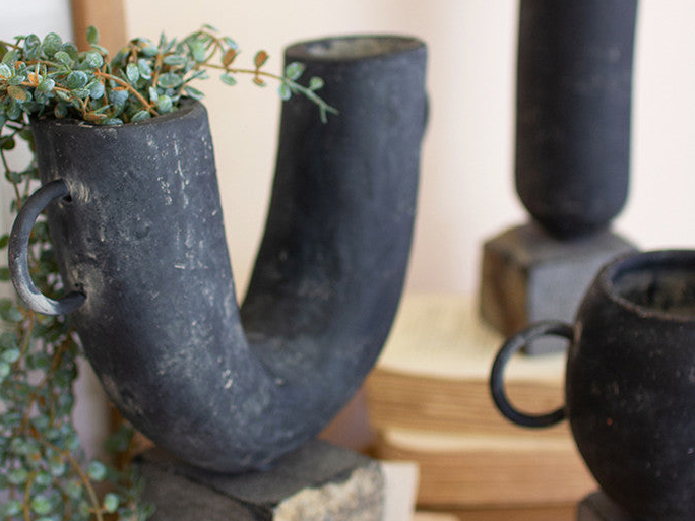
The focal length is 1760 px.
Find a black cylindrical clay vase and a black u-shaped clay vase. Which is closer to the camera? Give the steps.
Black cylindrical clay vase: pixel (580, 5), depth: about 101.2 cm
Black u-shaped clay vase: pixel (186, 259), depth: about 81.5 cm
Depths: 81.5 < 101.2
Answer: black u-shaped clay vase
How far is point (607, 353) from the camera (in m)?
0.865
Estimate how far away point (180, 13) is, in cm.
102.4
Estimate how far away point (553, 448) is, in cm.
105.9
